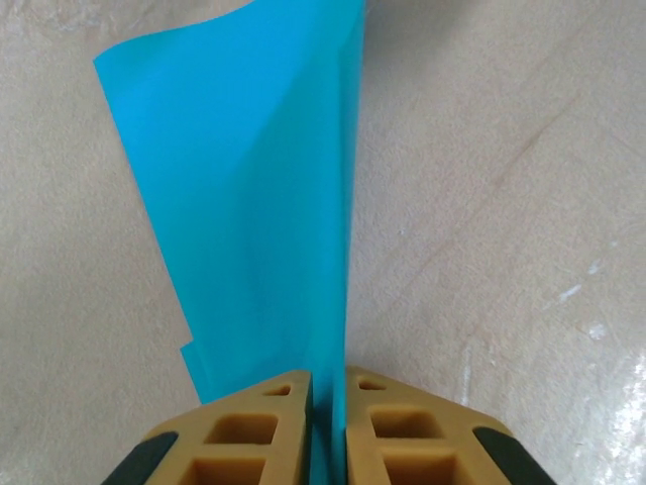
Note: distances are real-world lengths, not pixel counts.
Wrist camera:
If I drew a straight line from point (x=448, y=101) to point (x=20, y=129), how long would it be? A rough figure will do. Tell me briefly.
About 15 cm apart.
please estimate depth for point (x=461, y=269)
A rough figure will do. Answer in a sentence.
It's 10 cm away.
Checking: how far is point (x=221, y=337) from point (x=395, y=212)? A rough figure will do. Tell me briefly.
Roughly 6 cm.
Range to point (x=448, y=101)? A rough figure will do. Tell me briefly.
12 cm from the camera.
